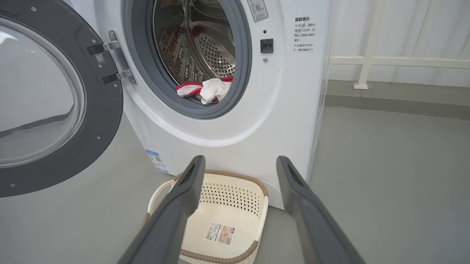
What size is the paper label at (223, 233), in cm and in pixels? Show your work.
Physical size: about 8.4 cm
Endpoints: (207, 230), (233, 236)
Apparent size = sqrt((233 - 207)^2 + (236 - 230)^2) = 27 px
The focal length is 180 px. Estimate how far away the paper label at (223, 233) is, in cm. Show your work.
Distance = focal length * physical size / apparent size = 180 * 8.4 / 27 = 56.0 cm
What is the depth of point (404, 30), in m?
0.878
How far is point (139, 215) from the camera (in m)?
0.670
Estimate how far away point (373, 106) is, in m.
0.936
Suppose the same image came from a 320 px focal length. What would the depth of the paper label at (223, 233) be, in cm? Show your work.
Distance = focal length * physical size / apparent size = 320 * 8.4 / 27 = 99.6 cm
